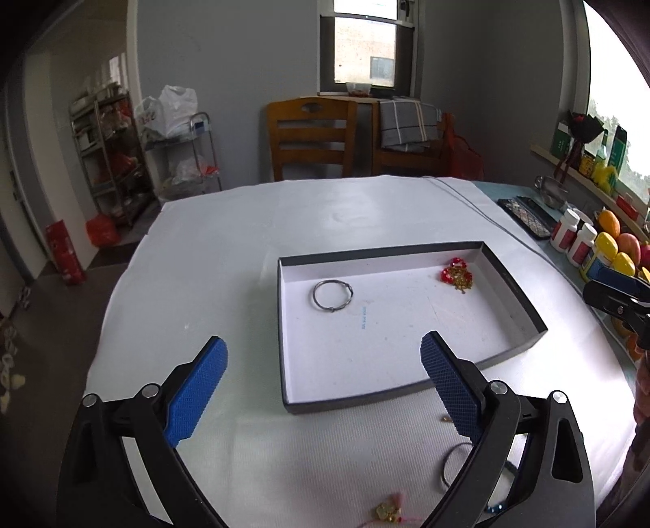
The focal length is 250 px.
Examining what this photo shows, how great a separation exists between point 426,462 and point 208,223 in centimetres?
47.8

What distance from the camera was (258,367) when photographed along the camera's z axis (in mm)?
231

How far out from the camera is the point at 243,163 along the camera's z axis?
117.0 centimetres

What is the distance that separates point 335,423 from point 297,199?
40.6 centimetres

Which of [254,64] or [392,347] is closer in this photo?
[392,347]

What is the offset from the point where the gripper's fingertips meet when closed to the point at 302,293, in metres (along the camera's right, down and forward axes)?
(-0.026, -0.005, 0.171)

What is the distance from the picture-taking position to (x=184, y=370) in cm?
7.6

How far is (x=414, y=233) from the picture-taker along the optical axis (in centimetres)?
40.0

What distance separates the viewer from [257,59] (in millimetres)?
823

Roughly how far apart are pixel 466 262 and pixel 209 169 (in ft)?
3.730

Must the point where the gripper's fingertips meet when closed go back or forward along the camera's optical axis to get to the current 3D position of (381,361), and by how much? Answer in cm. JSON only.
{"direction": "forward", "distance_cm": 10.4}

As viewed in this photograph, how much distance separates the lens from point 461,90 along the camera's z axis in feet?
3.107

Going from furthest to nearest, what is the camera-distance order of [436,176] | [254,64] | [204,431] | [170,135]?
[436,176]
[254,64]
[170,135]
[204,431]

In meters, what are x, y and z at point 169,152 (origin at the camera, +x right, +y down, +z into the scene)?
(-0.764, -0.573, 0.962)

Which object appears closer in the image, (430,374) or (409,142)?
(430,374)

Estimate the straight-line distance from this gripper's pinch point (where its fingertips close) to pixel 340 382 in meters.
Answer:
0.116

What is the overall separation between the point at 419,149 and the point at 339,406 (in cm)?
120.8

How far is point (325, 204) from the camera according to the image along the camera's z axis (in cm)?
46.8

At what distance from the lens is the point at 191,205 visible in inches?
19.07

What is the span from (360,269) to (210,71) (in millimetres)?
1189

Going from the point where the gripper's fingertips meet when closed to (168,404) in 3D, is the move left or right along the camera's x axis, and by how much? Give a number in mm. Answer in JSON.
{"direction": "left", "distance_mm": 49}

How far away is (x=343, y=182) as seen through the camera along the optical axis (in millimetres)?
543

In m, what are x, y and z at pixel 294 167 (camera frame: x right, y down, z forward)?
(-0.151, -0.506, 1.184)

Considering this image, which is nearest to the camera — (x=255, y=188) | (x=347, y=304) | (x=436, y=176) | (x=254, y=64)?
(x=347, y=304)

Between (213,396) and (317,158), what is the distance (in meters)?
1.128

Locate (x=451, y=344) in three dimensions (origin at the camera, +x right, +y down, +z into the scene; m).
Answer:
(0.141, 0.084, 0.243)

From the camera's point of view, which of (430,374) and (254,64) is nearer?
(430,374)
